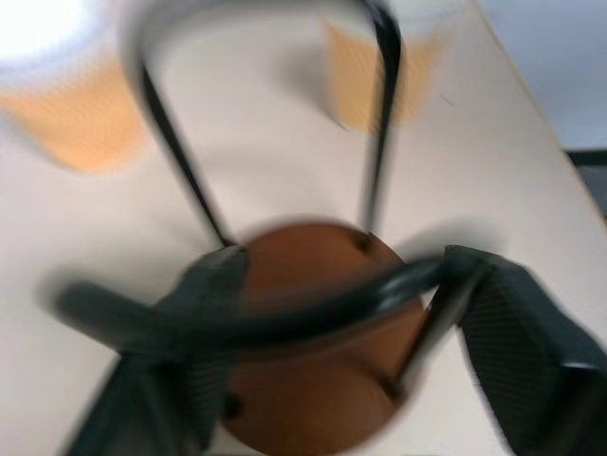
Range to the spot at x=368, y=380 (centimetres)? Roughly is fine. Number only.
15
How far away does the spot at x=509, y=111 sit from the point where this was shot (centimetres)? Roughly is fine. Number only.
25
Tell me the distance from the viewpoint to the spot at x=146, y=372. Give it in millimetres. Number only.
60
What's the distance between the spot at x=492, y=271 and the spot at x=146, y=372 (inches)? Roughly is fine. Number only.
3
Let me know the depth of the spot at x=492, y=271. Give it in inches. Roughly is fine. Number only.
3
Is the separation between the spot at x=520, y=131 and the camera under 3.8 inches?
no
